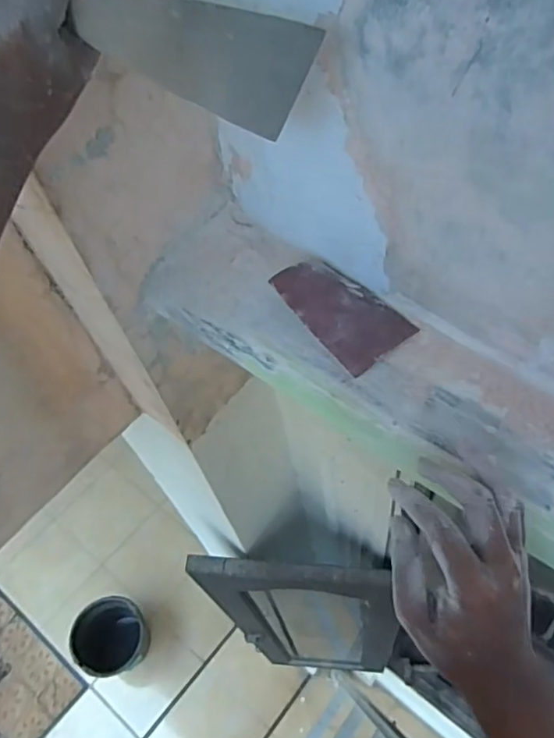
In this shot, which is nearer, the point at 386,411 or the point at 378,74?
the point at 378,74

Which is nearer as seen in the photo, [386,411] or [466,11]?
[466,11]

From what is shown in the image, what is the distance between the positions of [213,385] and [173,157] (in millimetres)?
262

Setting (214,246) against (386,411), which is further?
(214,246)

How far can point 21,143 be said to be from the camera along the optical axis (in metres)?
0.30

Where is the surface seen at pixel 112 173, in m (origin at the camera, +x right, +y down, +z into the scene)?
(-0.105, -0.129, 0.400)

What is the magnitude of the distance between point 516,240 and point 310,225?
17.4 cm

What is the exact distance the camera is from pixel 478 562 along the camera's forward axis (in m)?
0.29

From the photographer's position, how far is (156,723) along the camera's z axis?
2.48m

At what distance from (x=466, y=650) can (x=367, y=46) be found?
0.33 metres

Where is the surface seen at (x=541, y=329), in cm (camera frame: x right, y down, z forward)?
(17.2, -2.5, 35.1)

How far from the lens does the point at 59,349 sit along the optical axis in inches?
21.32

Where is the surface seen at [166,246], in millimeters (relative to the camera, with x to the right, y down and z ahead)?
(-83, -96, 472)

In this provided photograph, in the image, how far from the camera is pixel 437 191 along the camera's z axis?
33.7 cm

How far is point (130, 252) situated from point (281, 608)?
226.9 centimetres

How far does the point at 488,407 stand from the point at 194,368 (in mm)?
307

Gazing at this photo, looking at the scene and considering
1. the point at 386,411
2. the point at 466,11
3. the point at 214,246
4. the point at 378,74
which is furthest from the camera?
the point at 214,246

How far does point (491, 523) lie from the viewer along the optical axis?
304 mm

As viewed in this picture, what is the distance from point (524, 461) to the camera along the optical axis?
1.169ft

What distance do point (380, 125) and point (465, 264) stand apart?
0.10 meters

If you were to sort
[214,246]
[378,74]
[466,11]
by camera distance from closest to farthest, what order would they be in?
[466,11], [378,74], [214,246]

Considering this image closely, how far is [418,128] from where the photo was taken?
0.32 m

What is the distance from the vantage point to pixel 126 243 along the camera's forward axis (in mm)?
439
